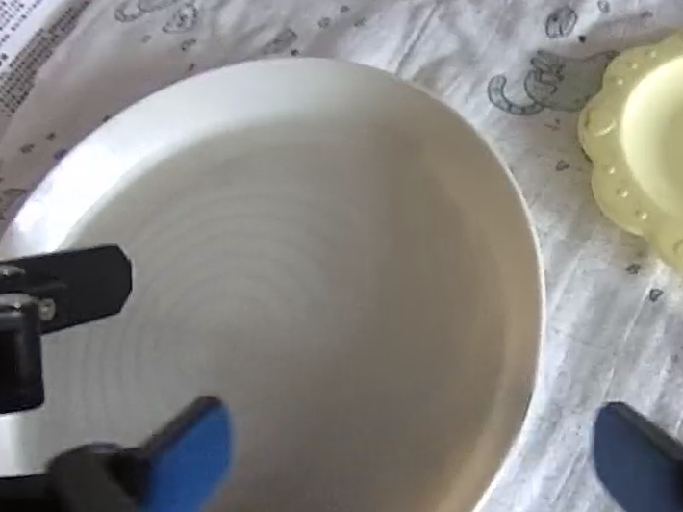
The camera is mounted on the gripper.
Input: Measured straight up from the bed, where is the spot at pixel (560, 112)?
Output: It's 0.000 meters up.
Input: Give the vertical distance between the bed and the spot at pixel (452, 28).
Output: It's 0.000 meters up.
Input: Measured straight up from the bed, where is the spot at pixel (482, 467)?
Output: It's 0.024 meters up.
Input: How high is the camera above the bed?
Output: It's 0.185 meters up.
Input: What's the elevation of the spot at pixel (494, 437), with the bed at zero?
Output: Its height is 0.024 meters.
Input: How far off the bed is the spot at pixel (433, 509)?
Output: It's 0.022 meters up.
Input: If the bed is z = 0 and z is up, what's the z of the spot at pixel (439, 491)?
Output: Its height is 0.022 meters.
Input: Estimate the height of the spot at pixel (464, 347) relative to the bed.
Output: It's 0.016 meters up.
